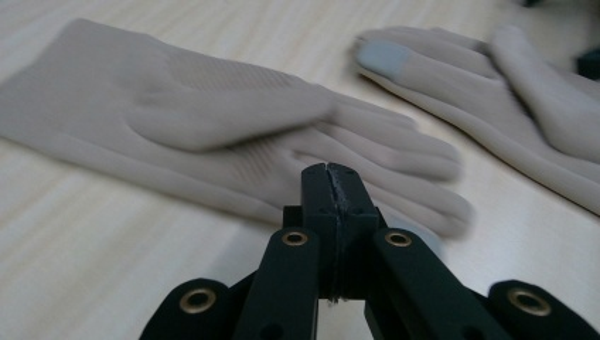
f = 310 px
1. Is the surface at (272, 51) farther from the camera than the surface at (385, 267), or is it the other way around?
a: the surface at (272, 51)
b: the surface at (385, 267)
a
2. How much farther away does the surface at (133, 30) sit than the surface at (556, 244)?
a: 3.9cm
b: 6.7cm
c: 11.6cm
d: 2.3cm
b
3. Say the depth of the surface at (181, 44).
a: 20.3cm
b: 39.9cm
c: 10.3cm
a
4. Checking: how far is the surface at (133, 30) from the surface at (556, 244)?
a: 27.5cm
b: 53.4cm
a
5. I'm wondering how far the surface at (272, 51) is from the surface at (385, 267).
a: 11.1cm
b: 17.6cm
c: 27.9cm
d: 44.2cm
b
6. Next, the distance between the surface at (6, 224) and the surface at (181, 44).
a: 13.7cm
b: 21.6cm
c: 8.7cm
d: 5.5cm
a
7. the surface at (6, 224) further than 6cm from cam
a: Yes
b: No
a
